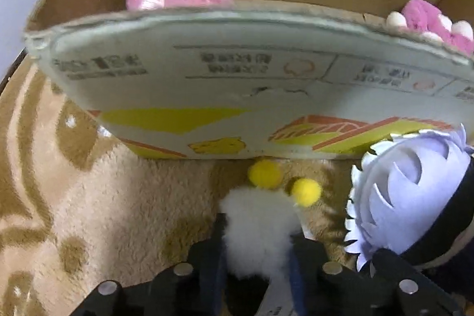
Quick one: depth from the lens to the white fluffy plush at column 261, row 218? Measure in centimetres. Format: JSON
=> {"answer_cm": 10.7}
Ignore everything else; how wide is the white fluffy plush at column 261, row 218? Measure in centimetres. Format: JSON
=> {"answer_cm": 3.2}
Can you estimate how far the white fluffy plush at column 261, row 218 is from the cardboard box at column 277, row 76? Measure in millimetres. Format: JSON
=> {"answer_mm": 66}
